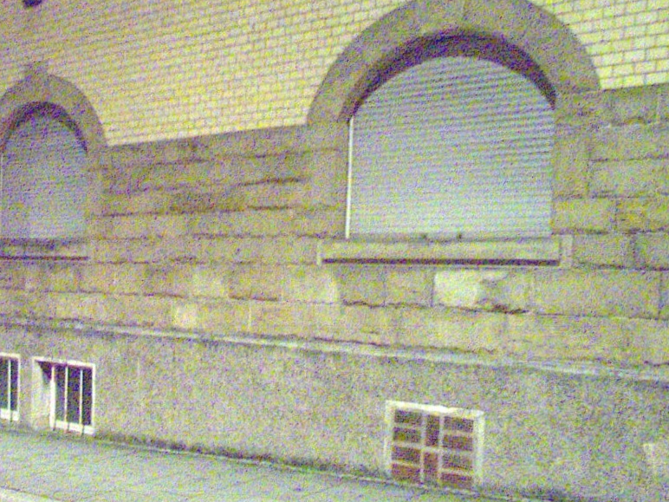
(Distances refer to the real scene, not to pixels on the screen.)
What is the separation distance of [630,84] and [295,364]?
10.2 ft

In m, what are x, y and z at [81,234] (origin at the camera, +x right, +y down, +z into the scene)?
(-2.70, -0.18, 8.97)

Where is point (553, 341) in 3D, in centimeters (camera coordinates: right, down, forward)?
(145, 60, 625)

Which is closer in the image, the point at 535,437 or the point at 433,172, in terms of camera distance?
the point at 535,437

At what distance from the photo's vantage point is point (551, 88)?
6582 mm

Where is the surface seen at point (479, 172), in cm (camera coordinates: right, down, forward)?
(104, -56, 678)

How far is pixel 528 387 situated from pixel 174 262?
3.40 metres

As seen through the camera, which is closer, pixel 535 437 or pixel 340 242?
pixel 535 437

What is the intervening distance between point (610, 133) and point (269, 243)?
2.73m

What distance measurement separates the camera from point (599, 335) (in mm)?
6087

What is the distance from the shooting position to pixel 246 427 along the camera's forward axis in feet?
24.4

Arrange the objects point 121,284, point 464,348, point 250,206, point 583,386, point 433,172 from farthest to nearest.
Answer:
point 121,284, point 250,206, point 433,172, point 464,348, point 583,386

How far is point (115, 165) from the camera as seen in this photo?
845cm

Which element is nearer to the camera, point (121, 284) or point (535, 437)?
point (535, 437)

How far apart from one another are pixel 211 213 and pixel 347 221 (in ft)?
4.28

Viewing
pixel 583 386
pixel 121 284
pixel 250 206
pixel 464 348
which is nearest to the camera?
pixel 583 386

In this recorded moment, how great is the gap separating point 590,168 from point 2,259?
6.25 m

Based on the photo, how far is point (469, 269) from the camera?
21.5 ft

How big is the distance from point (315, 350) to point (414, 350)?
84cm

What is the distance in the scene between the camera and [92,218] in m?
8.56

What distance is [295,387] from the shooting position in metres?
7.17

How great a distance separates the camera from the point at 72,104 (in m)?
8.80

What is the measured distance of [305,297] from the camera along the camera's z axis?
726 centimetres
